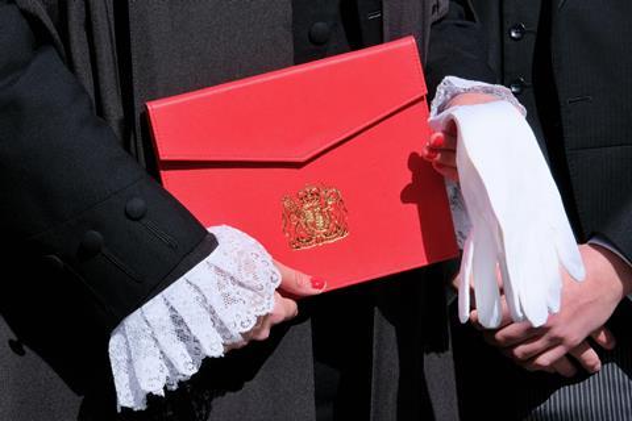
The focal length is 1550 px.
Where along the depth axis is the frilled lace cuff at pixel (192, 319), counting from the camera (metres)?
around 1.644 m
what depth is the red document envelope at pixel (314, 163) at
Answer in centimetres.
around 175.3 cm
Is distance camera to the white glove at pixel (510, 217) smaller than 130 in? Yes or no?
yes
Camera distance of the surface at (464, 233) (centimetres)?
around 181.3 cm
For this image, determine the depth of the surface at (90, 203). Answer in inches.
around 64.8 in
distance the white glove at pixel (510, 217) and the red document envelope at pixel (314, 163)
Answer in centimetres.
around 23.1 cm
